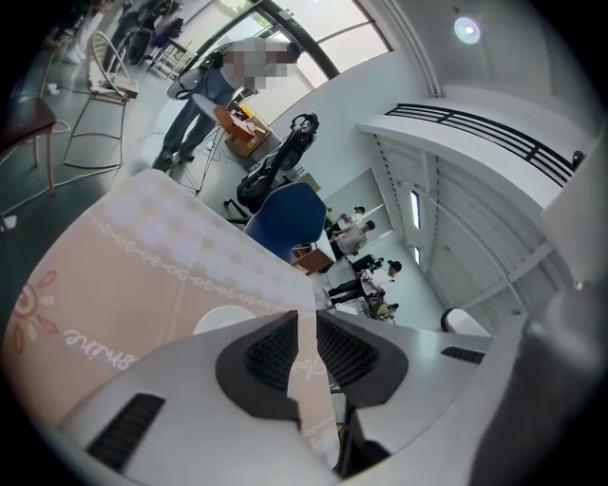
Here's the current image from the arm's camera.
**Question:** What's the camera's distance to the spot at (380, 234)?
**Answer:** 5.09 metres

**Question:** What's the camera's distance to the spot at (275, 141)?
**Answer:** 2.36 metres

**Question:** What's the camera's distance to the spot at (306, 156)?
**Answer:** 3.08 metres

